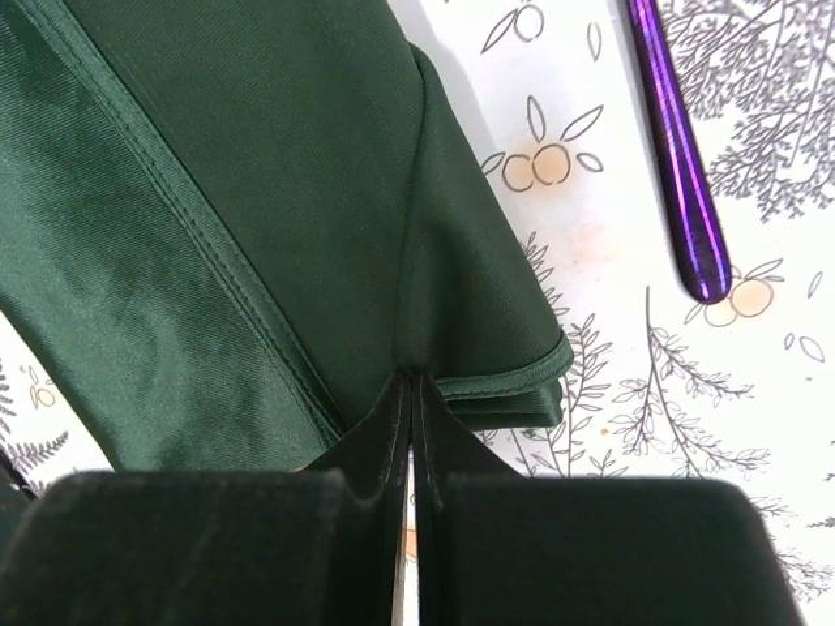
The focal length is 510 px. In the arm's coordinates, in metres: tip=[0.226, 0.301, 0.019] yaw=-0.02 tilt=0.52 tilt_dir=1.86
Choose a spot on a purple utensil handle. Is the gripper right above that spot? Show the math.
Purple utensil handle: pixel (697, 238)
Going straight down, the gripper lands at: (415, 377)
Error right in the picture: about 0.069 m
Error up in the picture: about 0.045 m
Picture right, in the arm's axes = (cos(yaw), sin(yaw)) = (cos(-0.02), sin(-0.02)) = (1.000, -0.020)
Picture up, in the arm's axes = (-sin(yaw), cos(yaw)) = (0.020, 1.000)
Move = error right * picture right + error up * picture up = 0.069 * (1.000, -0.020) + 0.045 * (0.020, 1.000) = (0.070, 0.044) m
Target = tip + move = (0.226, 0.301) + (0.070, 0.044) = (0.296, 0.345) m
Length of the move = sqrt(0.070^2 + 0.044^2) = 0.083 m
Lined up (within 0.02 m)? 0.083 >= 0.02, so no
